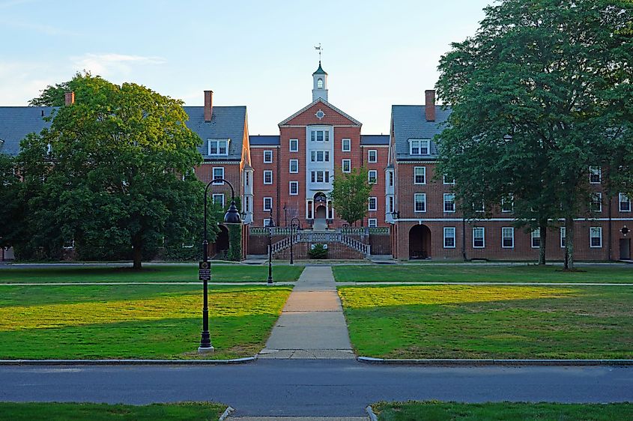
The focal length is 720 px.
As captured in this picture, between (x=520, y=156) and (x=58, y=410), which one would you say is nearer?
(x=58, y=410)

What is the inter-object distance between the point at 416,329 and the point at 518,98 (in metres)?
25.4

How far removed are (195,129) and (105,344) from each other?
54.6 metres

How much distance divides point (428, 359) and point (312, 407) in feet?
14.5

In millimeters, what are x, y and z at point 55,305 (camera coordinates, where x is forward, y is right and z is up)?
(23984, -8710, -3157)

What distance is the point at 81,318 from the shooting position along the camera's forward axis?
66.5ft

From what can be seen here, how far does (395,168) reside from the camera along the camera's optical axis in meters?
65.1

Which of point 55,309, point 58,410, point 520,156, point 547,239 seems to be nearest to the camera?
point 58,410

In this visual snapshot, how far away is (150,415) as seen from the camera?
910 cm

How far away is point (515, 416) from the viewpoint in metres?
9.05

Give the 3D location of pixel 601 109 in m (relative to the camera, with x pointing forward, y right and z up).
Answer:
(40.00, 15.82, 5.60)

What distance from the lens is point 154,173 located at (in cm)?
4450

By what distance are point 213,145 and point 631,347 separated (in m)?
55.1

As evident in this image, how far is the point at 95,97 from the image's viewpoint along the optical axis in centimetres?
4444

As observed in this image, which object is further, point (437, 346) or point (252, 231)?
point (252, 231)

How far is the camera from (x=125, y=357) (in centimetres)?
1413

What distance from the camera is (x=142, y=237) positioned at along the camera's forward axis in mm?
42781

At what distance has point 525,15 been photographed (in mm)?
42344

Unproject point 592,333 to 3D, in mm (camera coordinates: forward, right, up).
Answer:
(17172, 6576, -2939)

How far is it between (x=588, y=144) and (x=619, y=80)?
5201 millimetres

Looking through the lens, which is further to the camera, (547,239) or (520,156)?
(547,239)

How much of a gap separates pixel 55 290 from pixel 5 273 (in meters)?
15.2

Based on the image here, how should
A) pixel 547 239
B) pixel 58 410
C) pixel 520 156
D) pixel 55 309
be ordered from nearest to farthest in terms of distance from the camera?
pixel 58 410 < pixel 55 309 < pixel 520 156 < pixel 547 239
